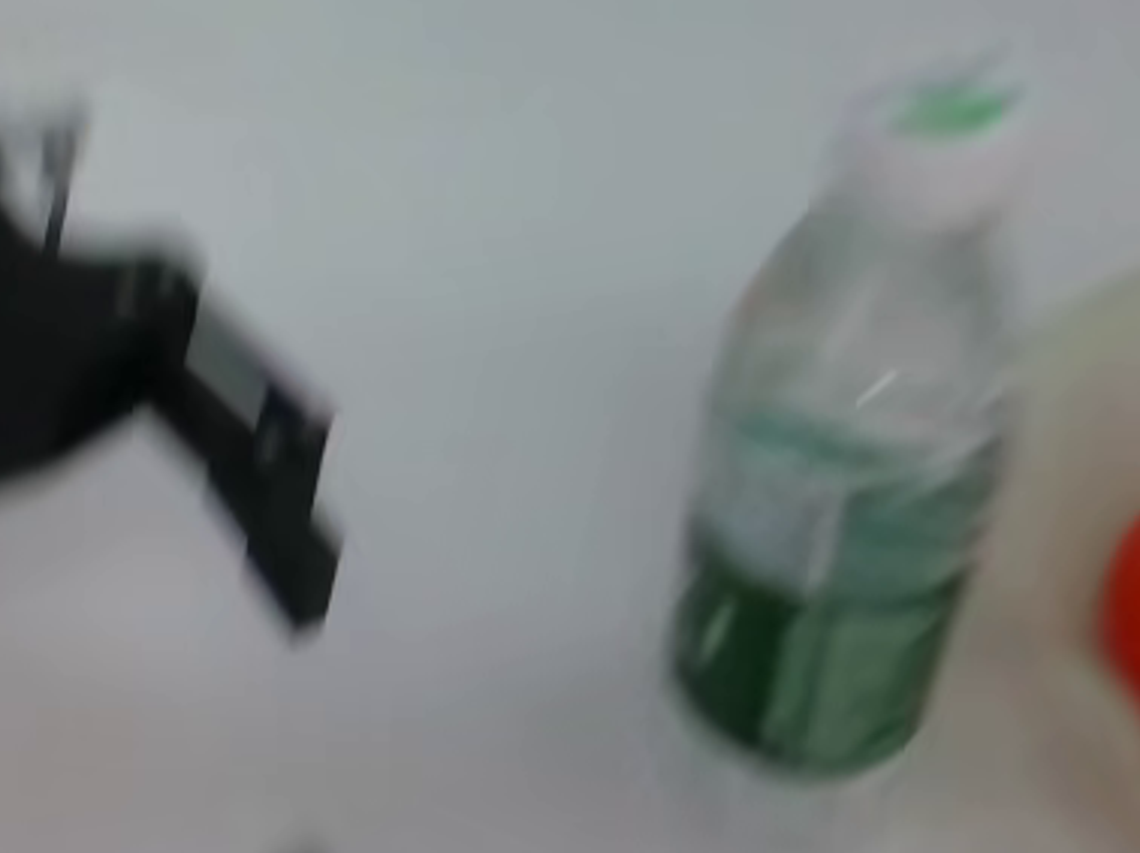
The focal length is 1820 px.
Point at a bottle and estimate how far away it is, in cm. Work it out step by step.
Location: (855, 435)
Opposite edges: (709, 398), (1003, 444)
Apparent span = sqrt((1003 - 709)^2 + (444 - 398)^2) = 298 px
Physical span: about 5.6 cm
Depth = focal length * physical span / apparent span = 1820 * 5.6 / 298 = 34.2 cm
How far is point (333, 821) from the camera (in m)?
0.41
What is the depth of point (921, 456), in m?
0.34
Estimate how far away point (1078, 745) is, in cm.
43.3
